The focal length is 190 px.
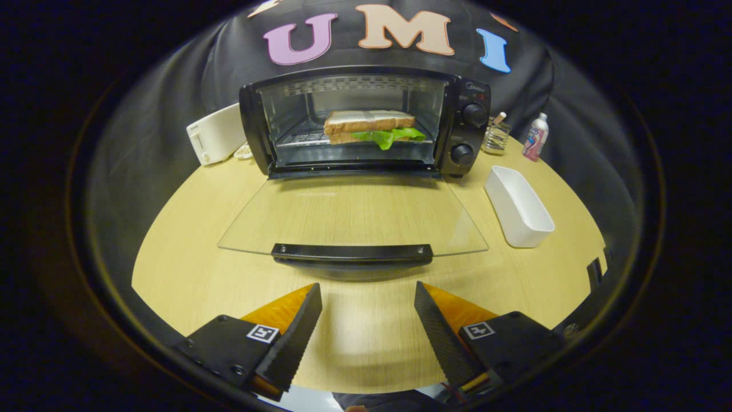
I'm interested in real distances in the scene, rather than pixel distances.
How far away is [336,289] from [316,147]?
0.862 feet

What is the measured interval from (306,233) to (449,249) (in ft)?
0.573

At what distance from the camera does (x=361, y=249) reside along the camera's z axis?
0.147m

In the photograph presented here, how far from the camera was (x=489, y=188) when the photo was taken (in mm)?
265

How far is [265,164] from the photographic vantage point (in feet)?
0.853

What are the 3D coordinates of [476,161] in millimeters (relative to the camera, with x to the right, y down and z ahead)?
(231, -130, 348)

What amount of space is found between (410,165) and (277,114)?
24.1 cm

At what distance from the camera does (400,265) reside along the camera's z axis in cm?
15.2

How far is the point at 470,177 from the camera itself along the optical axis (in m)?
0.306

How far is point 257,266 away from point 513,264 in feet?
1.075

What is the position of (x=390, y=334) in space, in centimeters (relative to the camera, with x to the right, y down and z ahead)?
(1.9, 13.3, 14.4)

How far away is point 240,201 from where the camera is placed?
0.835 ft

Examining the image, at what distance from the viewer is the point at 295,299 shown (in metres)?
0.111

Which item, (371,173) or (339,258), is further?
(371,173)

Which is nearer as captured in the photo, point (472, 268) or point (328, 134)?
point (472, 268)

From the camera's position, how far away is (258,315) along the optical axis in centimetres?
8.2

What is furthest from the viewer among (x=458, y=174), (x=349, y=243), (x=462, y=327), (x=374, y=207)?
(x=458, y=174)

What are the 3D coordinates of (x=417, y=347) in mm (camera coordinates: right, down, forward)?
(46, 149, 132)

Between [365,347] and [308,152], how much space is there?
32.5 cm

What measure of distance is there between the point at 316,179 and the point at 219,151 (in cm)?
32.8

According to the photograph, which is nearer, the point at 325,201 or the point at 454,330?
the point at 454,330

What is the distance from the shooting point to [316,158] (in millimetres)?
282

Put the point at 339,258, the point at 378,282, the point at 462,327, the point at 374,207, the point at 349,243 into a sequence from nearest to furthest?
the point at 462,327, the point at 339,258, the point at 378,282, the point at 349,243, the point at 374,207
